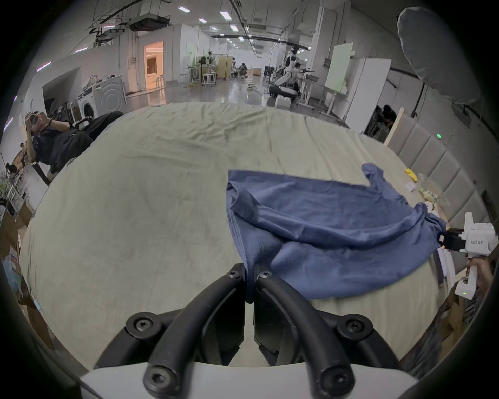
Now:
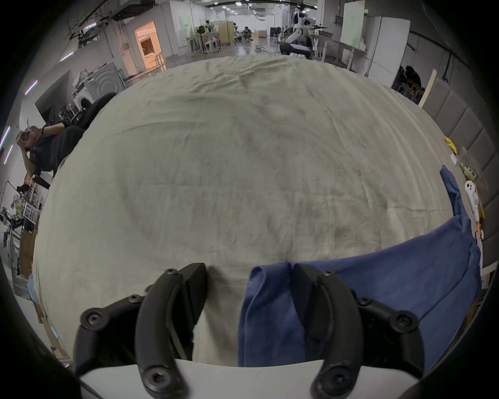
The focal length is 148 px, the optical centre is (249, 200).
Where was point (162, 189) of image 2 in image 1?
[172, 201]
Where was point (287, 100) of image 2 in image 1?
[251, 154]
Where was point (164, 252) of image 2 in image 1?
[172, 232]
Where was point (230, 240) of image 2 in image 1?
[207, 227]
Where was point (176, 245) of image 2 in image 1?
[179, 228]
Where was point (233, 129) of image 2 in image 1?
[215, 172]
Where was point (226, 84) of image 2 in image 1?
[214, 136]
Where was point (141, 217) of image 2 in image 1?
[158, 214]
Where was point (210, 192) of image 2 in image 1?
[199, 205]
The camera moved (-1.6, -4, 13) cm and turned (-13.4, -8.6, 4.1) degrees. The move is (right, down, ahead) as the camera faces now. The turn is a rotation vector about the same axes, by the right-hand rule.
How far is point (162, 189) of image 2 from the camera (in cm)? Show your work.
Match in image 1: (172, 201)
Lens distortion: too large to triangulate
Estimated depth ~ 13.9 cm
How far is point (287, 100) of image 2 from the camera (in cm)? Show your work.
Match in image 1: (251, 154)
Lens distortion: too large to triangulate
Estimated depth ~ 21.0 cm
